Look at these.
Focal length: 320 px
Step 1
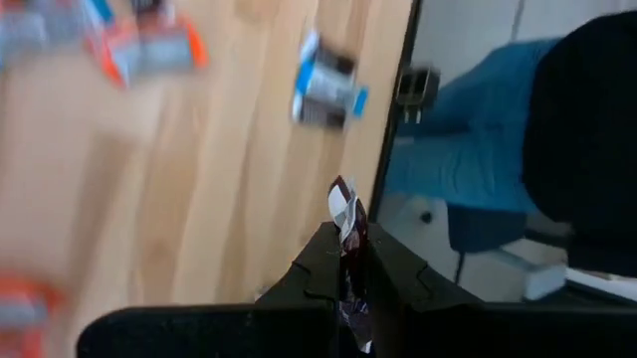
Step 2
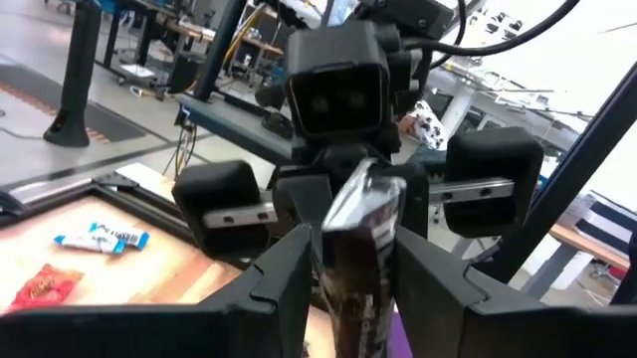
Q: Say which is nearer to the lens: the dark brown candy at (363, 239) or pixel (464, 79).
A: The dark brown candy at (363, 239).
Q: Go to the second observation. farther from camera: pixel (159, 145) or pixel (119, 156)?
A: Pixel (159, 145).
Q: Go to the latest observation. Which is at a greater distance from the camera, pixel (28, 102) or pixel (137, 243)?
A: Pixel (28, 102).
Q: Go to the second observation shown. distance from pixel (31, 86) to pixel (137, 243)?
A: Around 128.1 in.
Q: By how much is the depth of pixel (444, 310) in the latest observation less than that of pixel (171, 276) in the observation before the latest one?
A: 9.5 in.
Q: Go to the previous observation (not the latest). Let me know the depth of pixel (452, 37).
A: Around 68.2 in.
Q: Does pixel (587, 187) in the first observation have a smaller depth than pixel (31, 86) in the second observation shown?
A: Yes.
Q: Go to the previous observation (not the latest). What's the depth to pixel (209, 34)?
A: Around 11.8 in.
